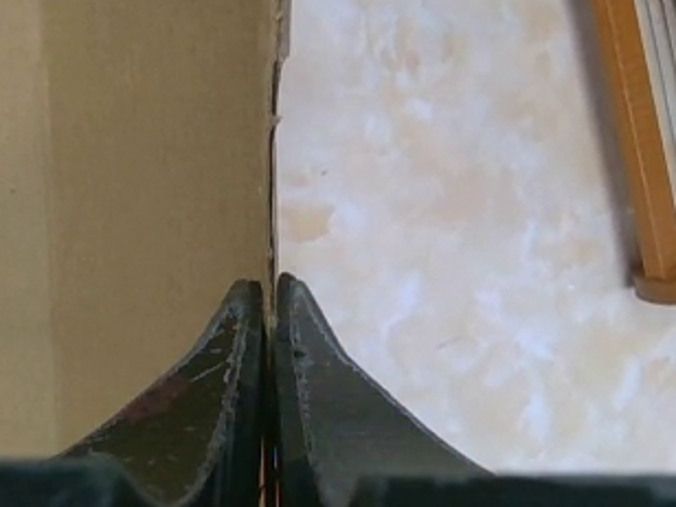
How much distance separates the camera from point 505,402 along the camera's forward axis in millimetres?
368

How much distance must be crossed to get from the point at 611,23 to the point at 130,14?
21.5 cm

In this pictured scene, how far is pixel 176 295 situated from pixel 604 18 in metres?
0.23

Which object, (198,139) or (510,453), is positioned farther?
(510,453)

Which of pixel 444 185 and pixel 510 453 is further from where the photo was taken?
pixel 510 453

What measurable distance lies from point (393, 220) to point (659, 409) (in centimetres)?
18.1

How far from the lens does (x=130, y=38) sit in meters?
0.22

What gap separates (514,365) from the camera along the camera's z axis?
14.54 inches

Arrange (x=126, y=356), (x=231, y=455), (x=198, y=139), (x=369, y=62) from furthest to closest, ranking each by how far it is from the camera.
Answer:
(x=369, y=62) → (x=126, y=356) → (x=198, y=139) → (x=231, y=455)

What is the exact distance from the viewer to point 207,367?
0.344 ft

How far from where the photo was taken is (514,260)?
0.36m

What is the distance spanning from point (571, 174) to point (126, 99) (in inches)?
8.73

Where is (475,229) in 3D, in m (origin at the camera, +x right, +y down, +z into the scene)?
(0.055, -0.010, 0.352)

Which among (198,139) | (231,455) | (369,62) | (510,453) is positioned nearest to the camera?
(231,455)

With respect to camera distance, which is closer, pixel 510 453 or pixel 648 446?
pixel 510 453

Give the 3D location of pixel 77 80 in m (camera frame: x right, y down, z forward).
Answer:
(-0.073, -0.048, 0.234)

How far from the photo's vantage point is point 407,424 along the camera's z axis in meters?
0.09

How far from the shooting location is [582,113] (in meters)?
0.38

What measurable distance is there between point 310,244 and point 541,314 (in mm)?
119

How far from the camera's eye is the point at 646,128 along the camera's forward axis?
0.37 meters

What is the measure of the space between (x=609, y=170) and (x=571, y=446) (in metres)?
0.12

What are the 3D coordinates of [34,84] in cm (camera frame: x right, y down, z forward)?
(-8.8, -4.9, 24.1)

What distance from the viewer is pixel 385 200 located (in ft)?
1.07
